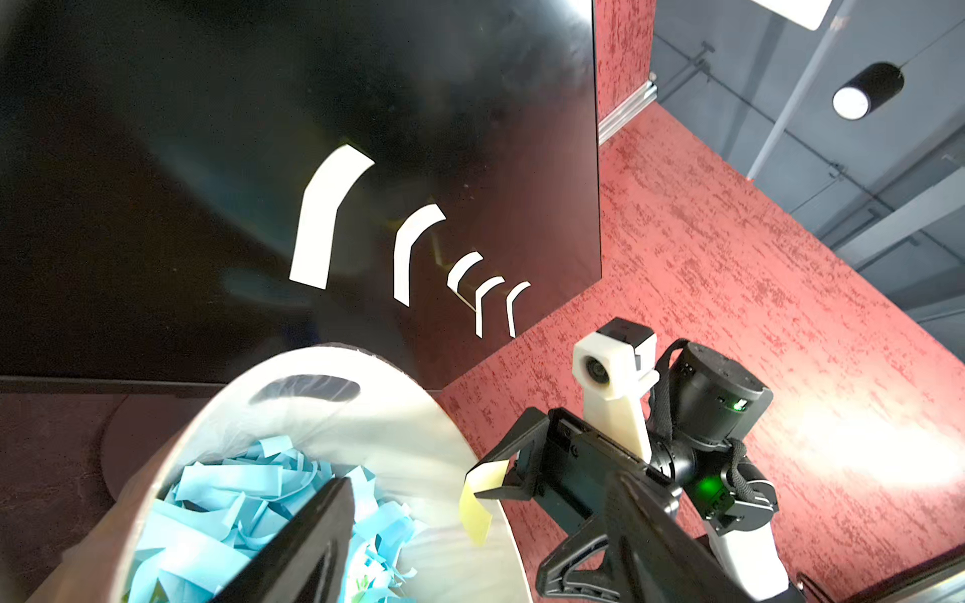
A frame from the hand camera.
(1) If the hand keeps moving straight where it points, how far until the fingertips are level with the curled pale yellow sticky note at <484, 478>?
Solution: Roughly 90 millimetres.
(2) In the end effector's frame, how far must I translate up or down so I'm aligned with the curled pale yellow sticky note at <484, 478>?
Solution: 116 millimetres down.
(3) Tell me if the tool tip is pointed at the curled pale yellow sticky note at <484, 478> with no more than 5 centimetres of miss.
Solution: No
